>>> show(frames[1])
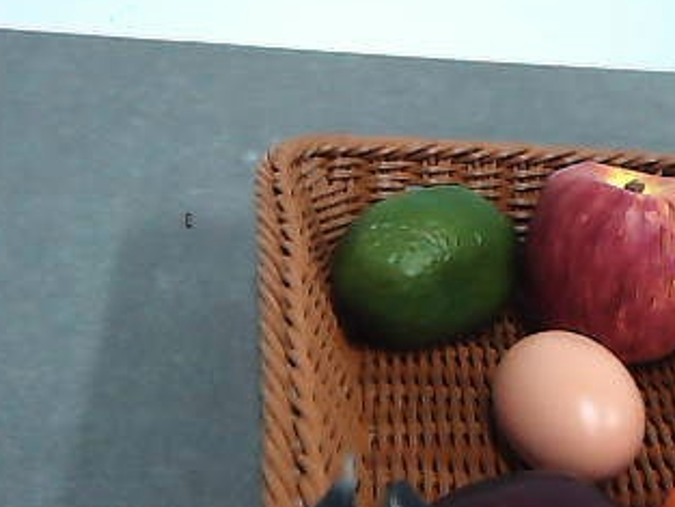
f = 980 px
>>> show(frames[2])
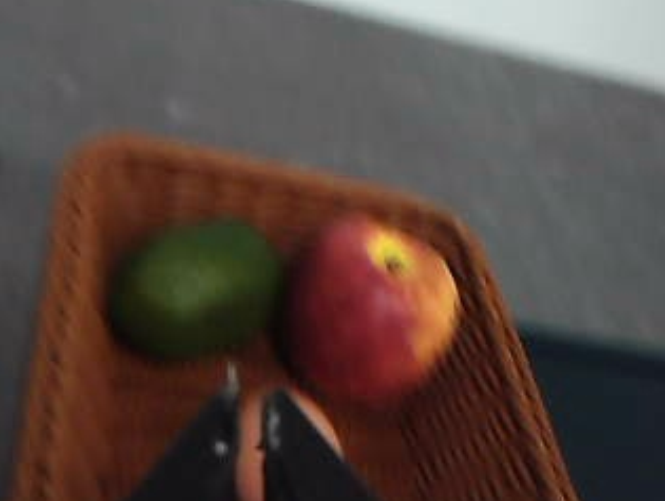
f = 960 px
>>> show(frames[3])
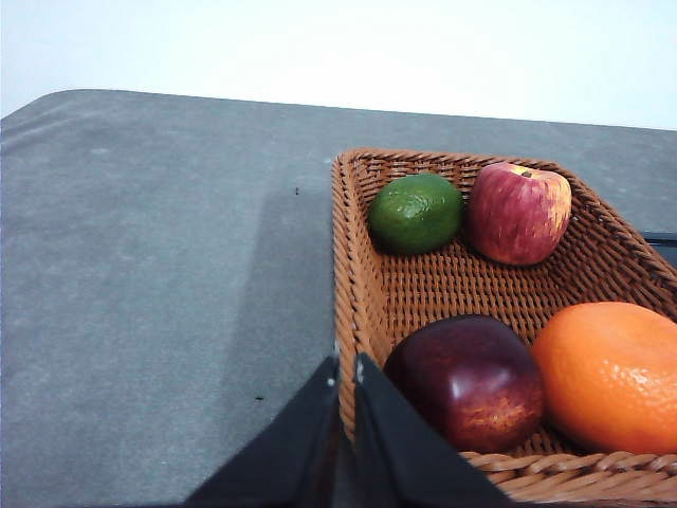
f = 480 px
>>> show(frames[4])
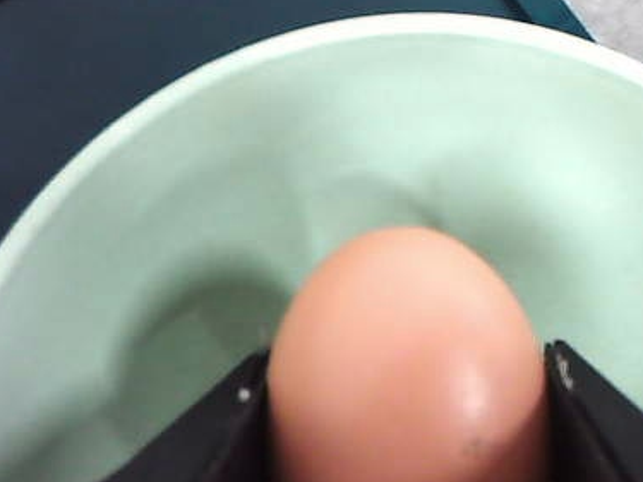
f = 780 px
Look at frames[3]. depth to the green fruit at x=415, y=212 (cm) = 33
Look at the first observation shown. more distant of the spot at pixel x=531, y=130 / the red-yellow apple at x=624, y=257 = spot at pixel x=531, y=130
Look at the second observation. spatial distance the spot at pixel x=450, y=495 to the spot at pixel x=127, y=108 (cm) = 29
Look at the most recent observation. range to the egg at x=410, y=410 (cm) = 10
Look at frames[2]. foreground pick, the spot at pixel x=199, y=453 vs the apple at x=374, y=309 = spot at pixel x=199, y=453
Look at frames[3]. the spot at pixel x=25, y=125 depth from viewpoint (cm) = 56
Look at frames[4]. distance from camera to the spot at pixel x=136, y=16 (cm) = 18
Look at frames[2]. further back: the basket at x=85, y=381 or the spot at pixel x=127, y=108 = spot at pixel x=127, y=108
